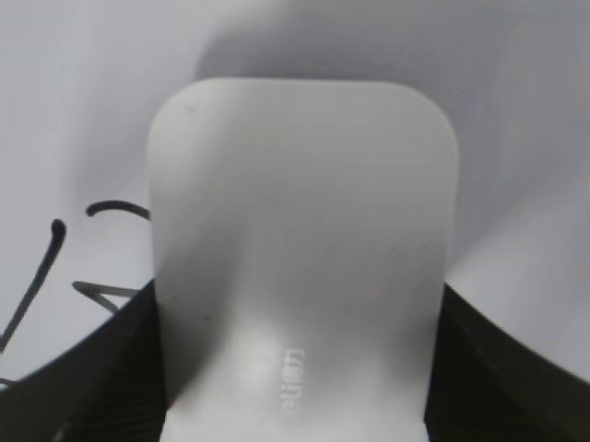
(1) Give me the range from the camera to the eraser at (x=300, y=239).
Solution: 3.6 inches, roughly.
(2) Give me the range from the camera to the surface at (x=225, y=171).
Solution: 3.5 inches, roughly.
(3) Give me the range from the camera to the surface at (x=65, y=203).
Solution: 4.7 inches, roughly.
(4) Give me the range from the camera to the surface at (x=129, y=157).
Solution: 4.6 inches, roughly.
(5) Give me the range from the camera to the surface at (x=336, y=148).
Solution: 3.4 inches, roughly.
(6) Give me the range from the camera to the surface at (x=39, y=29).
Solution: 4.2 inches, roughly.
